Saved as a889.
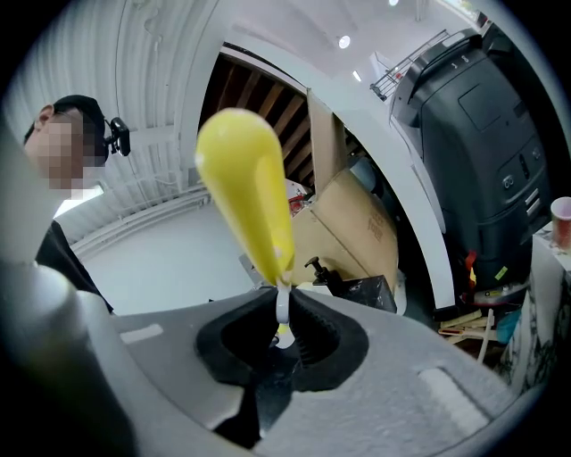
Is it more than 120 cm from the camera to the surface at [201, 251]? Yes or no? Yes
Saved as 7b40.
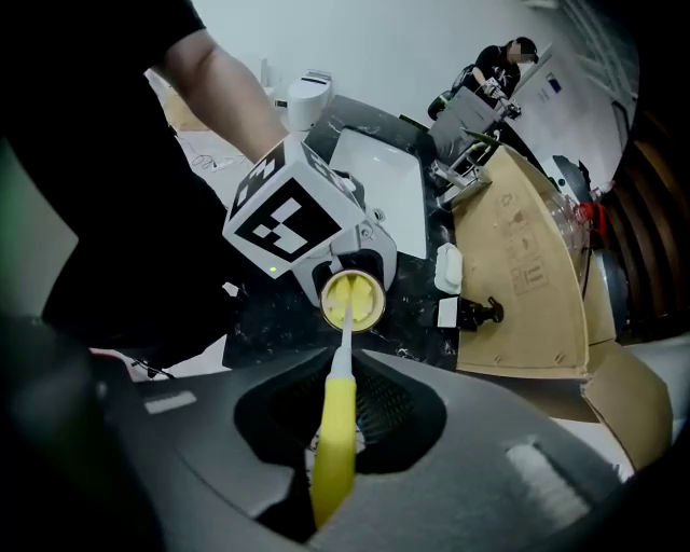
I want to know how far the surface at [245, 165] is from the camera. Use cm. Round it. 118 cm
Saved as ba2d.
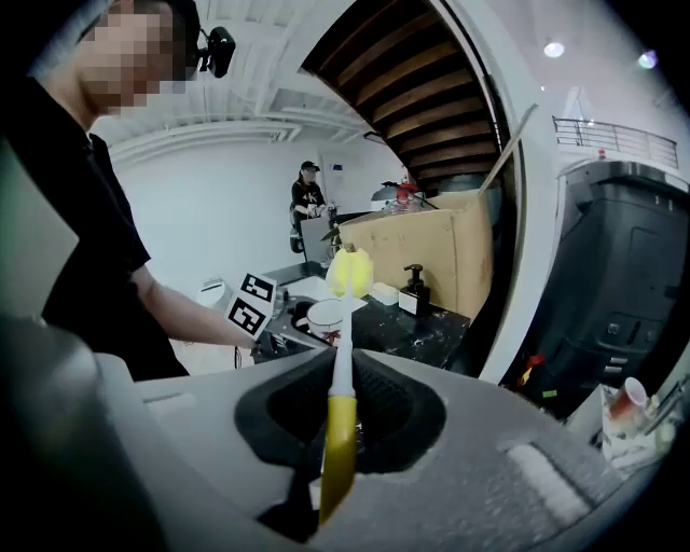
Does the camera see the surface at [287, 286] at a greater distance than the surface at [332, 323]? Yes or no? Yes
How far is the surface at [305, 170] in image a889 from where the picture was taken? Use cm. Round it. 226 cm
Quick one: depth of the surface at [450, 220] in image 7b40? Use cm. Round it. 44 cm
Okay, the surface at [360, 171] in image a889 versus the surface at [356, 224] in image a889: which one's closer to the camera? The surface at [356, 224] in image a889
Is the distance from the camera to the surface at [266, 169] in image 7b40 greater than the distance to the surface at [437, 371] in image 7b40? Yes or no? Yes
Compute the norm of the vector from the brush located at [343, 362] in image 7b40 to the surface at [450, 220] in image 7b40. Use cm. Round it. 52 cm
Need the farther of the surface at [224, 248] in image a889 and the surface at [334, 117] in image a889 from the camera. The surface at [224, 248] in image a889
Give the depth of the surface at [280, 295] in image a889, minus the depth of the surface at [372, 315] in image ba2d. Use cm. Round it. -37 cm
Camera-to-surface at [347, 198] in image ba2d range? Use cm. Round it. 301 cm
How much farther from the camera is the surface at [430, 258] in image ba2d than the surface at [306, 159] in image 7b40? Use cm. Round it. 33 cm
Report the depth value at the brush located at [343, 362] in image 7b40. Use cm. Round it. 10 cm
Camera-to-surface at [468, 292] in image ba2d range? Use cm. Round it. 38 cm
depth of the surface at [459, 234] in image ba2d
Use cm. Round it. 33 cm
